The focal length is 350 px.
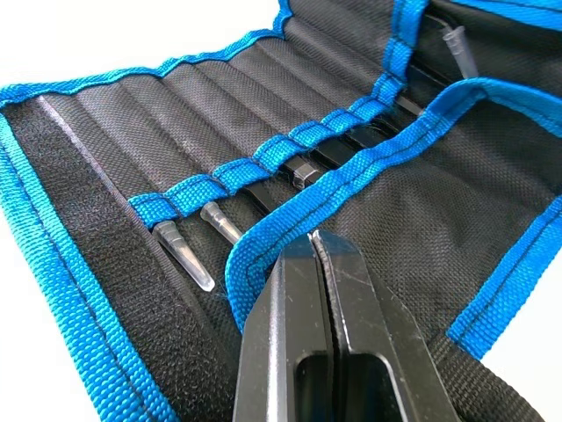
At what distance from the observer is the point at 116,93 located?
135 millimetres

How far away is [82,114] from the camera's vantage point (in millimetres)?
122

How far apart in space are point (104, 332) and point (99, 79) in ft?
0.348

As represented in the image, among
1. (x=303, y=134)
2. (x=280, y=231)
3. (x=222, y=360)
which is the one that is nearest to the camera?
(x=222, y=360)

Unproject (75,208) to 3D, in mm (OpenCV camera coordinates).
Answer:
(-59, 0, 98)

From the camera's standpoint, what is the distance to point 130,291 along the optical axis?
8.5 centimetres

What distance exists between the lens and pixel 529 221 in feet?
0.385

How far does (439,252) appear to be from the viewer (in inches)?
4.10

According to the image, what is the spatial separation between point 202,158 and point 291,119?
42 mm

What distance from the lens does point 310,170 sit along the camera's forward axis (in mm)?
119

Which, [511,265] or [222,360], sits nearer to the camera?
[222,360]

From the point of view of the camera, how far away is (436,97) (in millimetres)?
139

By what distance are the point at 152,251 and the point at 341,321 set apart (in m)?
0.057

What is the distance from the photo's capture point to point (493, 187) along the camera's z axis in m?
0.126

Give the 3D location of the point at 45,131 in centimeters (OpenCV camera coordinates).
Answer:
(-7.9, -2.6, 11.4)

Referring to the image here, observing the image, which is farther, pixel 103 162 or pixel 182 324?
pixel 103 162

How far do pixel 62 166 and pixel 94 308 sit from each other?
5.1 cm

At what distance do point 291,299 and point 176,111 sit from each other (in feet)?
0.320

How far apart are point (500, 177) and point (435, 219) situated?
0.038 m

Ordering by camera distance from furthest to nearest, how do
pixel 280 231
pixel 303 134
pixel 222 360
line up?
1. pixel 303 134
2. pixel 280 231
3. pixel 222 360

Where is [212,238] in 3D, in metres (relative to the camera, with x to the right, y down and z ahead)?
(-0.020, 0.009, 0.101)

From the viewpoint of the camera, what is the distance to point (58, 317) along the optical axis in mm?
79

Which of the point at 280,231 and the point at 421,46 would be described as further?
the point at 421,46
